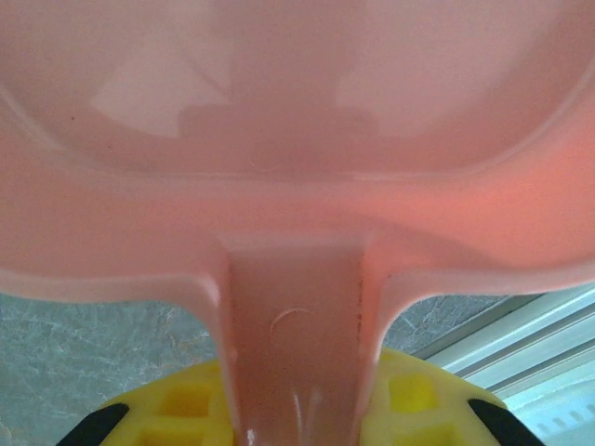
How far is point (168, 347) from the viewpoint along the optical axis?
7.53 inches

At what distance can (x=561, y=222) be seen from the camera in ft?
0.206

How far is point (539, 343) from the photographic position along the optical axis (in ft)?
0.657

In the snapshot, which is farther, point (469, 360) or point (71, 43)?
point (469, 360)

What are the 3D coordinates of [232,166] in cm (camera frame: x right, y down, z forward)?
(-1.3, -1.2, 7.7)

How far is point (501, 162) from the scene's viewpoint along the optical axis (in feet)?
0.243

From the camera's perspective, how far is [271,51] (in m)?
0.071

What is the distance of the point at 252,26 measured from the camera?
0.069 metres

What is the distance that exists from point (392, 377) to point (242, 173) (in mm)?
50

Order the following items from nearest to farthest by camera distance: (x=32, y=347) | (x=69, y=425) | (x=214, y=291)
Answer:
(x=214, y=291) → (x=32, y=347) → (x=69, y=425)

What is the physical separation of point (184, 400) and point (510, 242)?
0.216 ft

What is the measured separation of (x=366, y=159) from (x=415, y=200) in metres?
0.014

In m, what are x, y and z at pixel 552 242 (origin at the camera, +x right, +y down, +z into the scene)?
(0.044, 0.003, 0.061)

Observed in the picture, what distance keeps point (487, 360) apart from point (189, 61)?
0.720 feet

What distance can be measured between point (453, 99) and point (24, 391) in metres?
0.264

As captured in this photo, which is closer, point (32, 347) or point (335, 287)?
point (335, 287)

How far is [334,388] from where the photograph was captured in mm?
66

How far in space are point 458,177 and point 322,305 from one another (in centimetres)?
4.0

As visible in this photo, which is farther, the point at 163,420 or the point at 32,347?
the point at 32,347

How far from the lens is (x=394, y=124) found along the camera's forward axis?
0.248 feet

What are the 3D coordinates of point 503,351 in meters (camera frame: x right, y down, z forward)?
(0.119, 0.072, 0.204)

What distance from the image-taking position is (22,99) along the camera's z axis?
0.243 ft

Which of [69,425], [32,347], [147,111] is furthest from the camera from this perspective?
[69,425]
